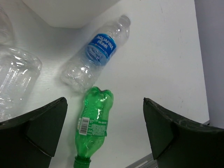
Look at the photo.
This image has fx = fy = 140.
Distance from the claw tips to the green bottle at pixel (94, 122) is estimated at 119 mm.
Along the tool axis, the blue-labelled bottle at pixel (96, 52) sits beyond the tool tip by 143 mm.
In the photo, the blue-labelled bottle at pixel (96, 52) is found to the left of the gripper.
